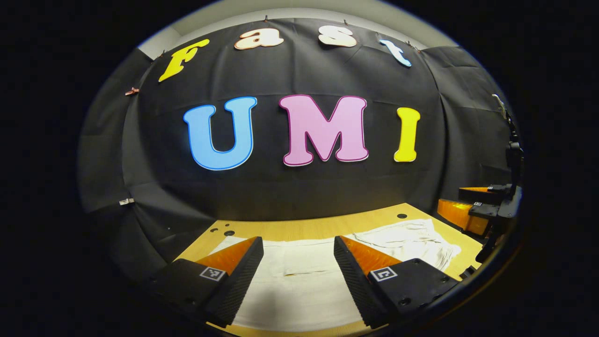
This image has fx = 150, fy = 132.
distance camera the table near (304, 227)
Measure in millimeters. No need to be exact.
around 637 millimetres
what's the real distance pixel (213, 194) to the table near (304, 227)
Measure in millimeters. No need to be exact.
around 451 millimetres
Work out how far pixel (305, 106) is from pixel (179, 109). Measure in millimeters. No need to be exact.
around 555 millimetres
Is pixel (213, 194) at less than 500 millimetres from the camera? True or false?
false
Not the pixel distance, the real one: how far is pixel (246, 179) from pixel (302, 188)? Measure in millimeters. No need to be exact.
around 231 millimetres
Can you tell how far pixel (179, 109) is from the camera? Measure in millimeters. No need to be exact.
around 446 millimetres
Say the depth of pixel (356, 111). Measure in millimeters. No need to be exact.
around 504 millimetres
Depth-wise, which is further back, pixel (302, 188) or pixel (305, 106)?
pixel (302, 188)
